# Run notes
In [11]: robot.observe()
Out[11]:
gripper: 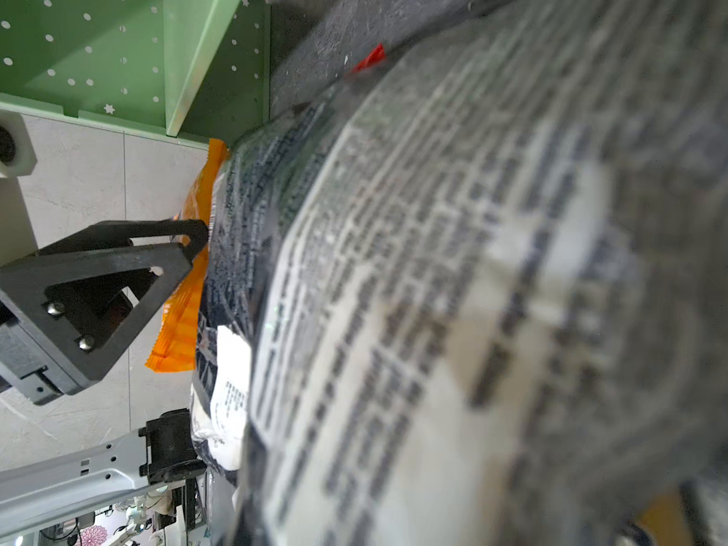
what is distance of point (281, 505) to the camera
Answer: about 64 millimeters
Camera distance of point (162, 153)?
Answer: about 641 millimeters
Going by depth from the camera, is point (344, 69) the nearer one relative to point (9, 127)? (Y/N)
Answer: N
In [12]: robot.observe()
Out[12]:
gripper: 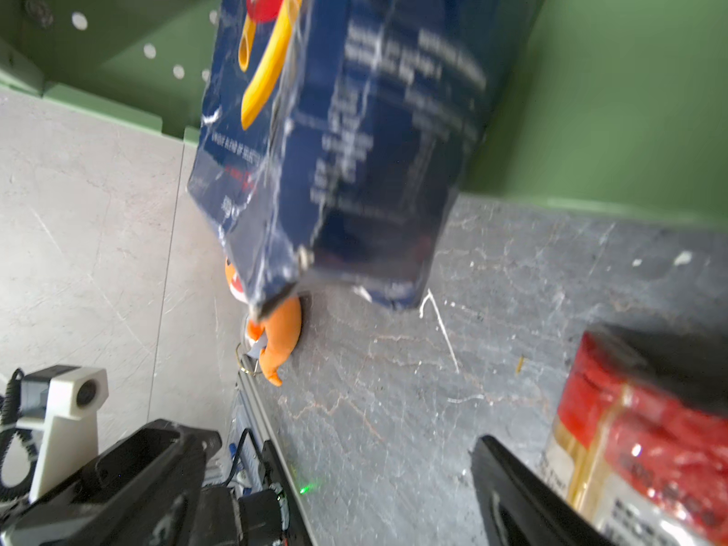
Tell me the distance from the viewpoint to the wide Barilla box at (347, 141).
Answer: about 66 millimeters
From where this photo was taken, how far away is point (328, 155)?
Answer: about 66 millimeters
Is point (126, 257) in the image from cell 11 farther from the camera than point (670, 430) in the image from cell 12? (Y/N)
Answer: Y
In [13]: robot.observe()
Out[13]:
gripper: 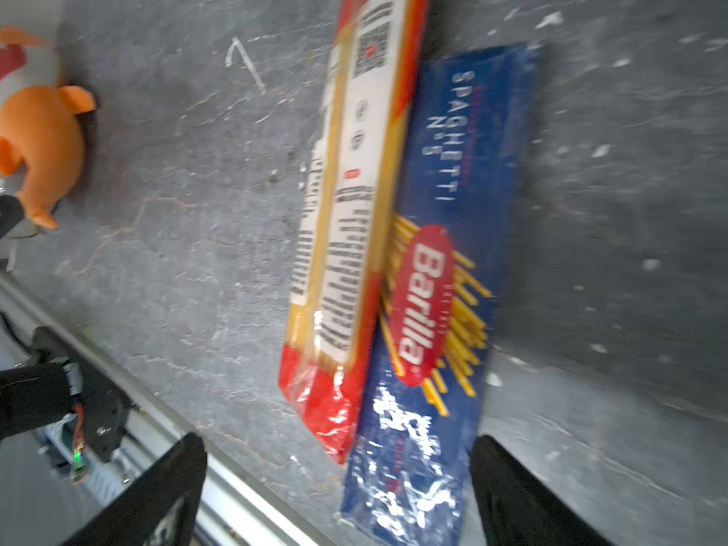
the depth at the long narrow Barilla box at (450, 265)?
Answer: about 169 millimeters
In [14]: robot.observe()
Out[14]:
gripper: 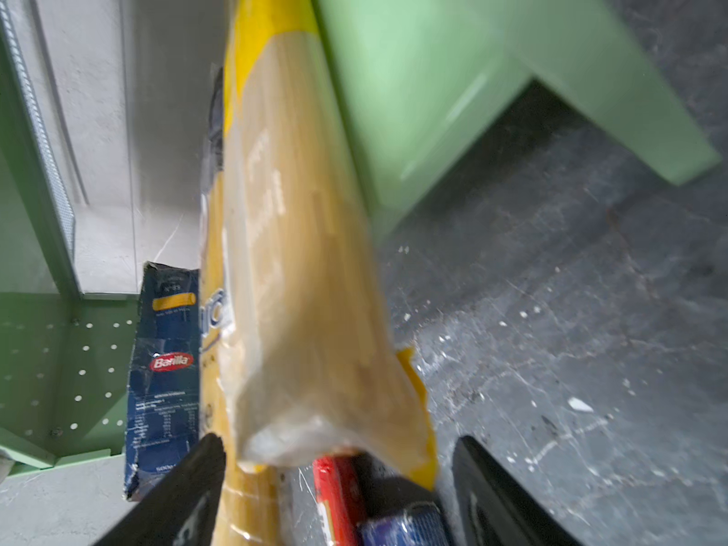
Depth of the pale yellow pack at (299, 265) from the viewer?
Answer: about 73 millimeters
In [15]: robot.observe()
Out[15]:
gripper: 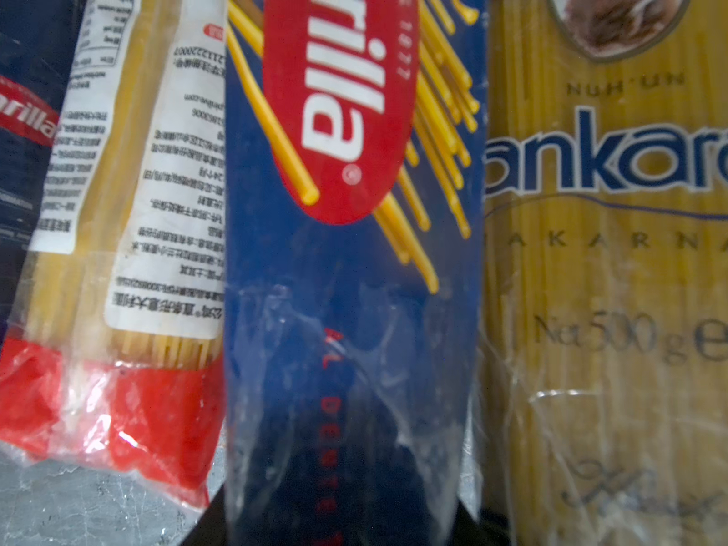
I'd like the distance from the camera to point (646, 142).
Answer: about 86 millimeters
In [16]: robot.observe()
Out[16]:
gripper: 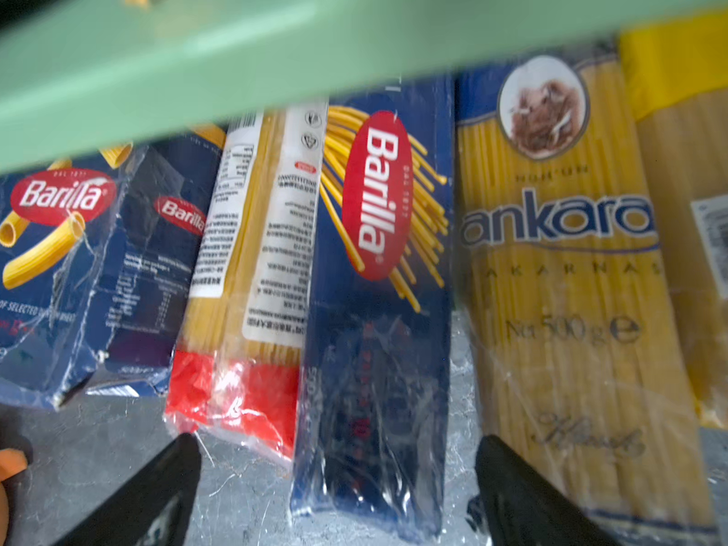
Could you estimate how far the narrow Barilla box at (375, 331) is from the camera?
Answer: about 130 millimeters
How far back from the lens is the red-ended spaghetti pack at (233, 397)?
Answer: about 146 millimeters
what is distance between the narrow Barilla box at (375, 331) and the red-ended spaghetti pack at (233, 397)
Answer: about 78 millimeters
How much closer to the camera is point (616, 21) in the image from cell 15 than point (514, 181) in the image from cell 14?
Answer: 97 millimeters
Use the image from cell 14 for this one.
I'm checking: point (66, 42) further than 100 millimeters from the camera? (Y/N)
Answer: Y
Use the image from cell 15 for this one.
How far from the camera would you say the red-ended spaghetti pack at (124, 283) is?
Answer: about 88 millimeters
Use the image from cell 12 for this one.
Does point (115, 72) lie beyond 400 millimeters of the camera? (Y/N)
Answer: N
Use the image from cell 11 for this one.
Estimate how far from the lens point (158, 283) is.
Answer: about 158 millimeters
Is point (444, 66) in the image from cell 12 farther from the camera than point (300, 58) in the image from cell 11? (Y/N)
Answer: N
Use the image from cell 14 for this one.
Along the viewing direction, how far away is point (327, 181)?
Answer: about 77 millimeters
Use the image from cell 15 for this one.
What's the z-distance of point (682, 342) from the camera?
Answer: about 78 millimeters
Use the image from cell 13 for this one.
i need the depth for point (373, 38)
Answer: about 169 millimeters
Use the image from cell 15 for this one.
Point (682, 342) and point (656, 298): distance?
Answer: about 10 millimeters
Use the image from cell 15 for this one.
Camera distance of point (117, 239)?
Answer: about 89 millimeters
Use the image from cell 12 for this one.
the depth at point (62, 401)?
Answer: about 213 millimeters
